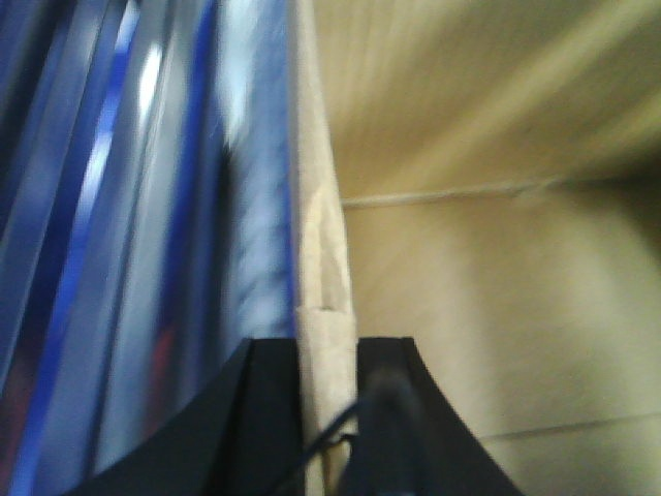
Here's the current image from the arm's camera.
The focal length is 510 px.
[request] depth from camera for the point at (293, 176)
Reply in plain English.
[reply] The camera depth at the point at (293, 176) is 110 mm.
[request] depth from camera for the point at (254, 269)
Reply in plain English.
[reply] The camera depth at the point at (254, 269) is 315 mm.
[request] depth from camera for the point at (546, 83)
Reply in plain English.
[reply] The camera depth at the point at (546, 83) is 273 mm.
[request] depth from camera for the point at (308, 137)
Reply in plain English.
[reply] The camera depth at the point at (308, 137) is 112 mm.
